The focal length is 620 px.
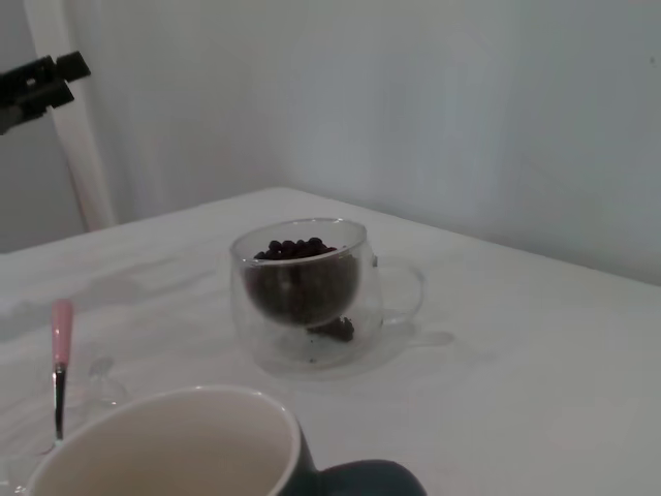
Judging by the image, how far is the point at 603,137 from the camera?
44.5cm

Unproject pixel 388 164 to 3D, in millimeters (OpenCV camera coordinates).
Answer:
(52, -85, 627)

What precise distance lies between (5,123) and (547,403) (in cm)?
39.8

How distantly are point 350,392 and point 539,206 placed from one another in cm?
24.5

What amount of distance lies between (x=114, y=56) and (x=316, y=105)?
1.788 ft

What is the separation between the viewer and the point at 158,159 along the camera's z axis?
1072 mm

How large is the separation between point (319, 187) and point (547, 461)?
0.498 m

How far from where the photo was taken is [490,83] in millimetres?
502

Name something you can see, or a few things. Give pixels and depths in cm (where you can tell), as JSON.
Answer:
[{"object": "white upright post", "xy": [79, 133], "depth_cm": 128.5}, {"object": "glass", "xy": [309, 331]}]

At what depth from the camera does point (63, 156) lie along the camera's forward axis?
1304 millimetres

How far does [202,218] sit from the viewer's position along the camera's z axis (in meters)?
0.738

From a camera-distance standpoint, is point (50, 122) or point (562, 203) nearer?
point (562, 203)

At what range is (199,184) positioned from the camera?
3.218 feet

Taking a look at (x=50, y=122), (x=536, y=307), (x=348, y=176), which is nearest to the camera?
(x=536, y=307)

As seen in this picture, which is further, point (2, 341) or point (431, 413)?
point (2, 341)

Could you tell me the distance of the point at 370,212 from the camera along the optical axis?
673 millimetres

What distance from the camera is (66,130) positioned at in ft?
4.220

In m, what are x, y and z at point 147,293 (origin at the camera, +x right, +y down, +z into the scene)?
(-0.163, 0.038, 0.538)
